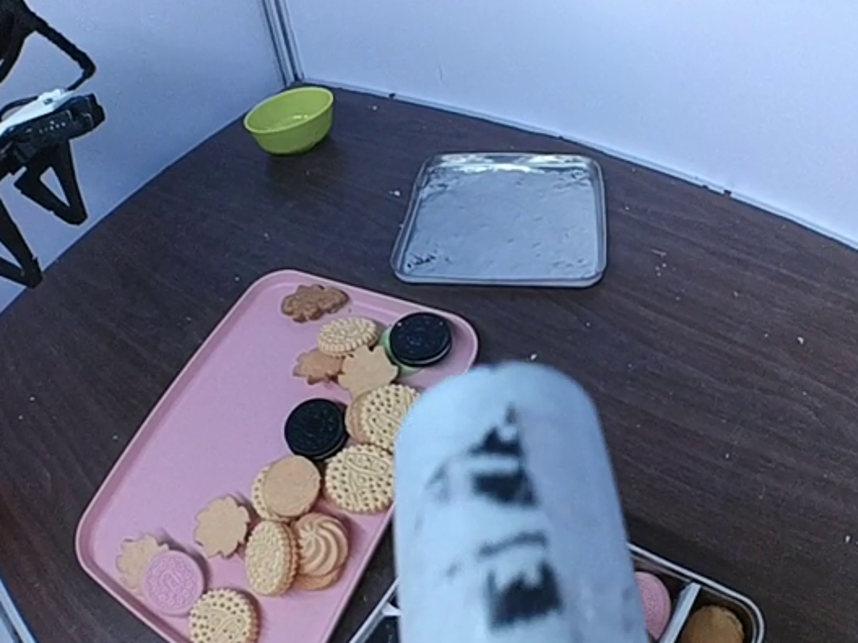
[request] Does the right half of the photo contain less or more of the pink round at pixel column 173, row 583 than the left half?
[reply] less
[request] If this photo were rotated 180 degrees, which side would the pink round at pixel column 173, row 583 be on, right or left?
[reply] right
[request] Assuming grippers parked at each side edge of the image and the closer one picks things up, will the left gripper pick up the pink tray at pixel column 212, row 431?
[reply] yes
